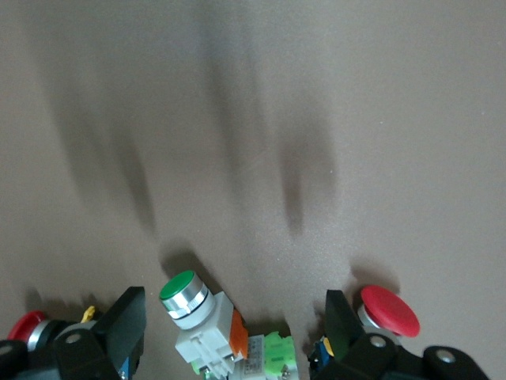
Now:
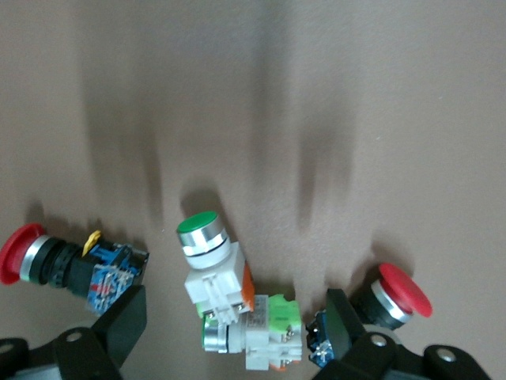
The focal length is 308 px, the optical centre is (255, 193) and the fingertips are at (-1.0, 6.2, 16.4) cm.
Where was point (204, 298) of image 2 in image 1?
[196, 356]
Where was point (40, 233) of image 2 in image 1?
[41, 318]
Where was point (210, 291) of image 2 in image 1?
[200, 349]
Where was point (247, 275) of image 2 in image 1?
[237, 321]
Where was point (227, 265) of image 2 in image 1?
[211, 321]
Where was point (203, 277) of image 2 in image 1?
[191, 337]
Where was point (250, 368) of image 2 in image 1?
out of view
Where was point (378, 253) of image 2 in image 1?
[360, 276]
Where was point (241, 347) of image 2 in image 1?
out of view
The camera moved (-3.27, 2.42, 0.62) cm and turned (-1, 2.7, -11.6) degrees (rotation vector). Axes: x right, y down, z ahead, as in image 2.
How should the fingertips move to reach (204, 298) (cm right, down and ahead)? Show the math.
Same point in image 1: (196, 356)
Lens distortion: small
Without the rotation = (196, 356) rotated by (1, -2.7, 11.6) degrees = (150, 335)
Shift in x = 150 - 204 = -54 px
Pixels from centre = 150 - 255 = -105 px
Depth = (focal length * move right - pixels from centre * move ahead) / shift = (308 * (-3.27) - (-105) * 0.62) / (-54) = (-1007.16 - (-65.1)) / (-54) = -942.06 / (-54) = 17.4 cm
Right of the camera = (x - centre x) * depth / focal length = (204 - 255) * 17.4 / 308 = -2.9 cm
Down from the camera = (y - centre y) * depth / focal length = (298 - 193) * 17.4 / 308 = 5.9 cm
From the fingertips = (right, down, depth) - fingertips = (-2.9, 5.9, 17.4) - (-1.0, 6.2, 16.4) = (-1.9, -0.3, 1.0) cm
Between the fingers? maybe
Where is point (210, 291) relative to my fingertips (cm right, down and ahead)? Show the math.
Same point in image 1: (200, 349)
Lens distortion: small
Without the rotation = (200, 349) rotated by (1, -2.7, 11.6) degrees = (156, 328)
Shift in x = 156 - 210 = -54 px
Pixels from centre = 156 - 255 = -99 px
Depth = (focal length * move right - pixels from centre * move ahead) / shift = (308 * (-3.27) - (-99) * 0.62) / (-54) = (-1007.16 - (-61.38)) / (-54) = -945.78 / (-54) = 17.5 cm
Right of the camera = (x - centre x) * depth / focal length = (210 - 255) * 17.5 / 308 = -2.6 cm
Down from the camera = (y - centre y) * depth / focal length = (291 - 193) * 17.5 / 308 = 5.6 cm
From the fingertips = (right, down, depth) - fingertips = (-2.6, 5.6, 17.5) - (-1.0, 6.2, 16.4) = (-1.6, -0.6, 1.1) cm
Between the fingers? maybe
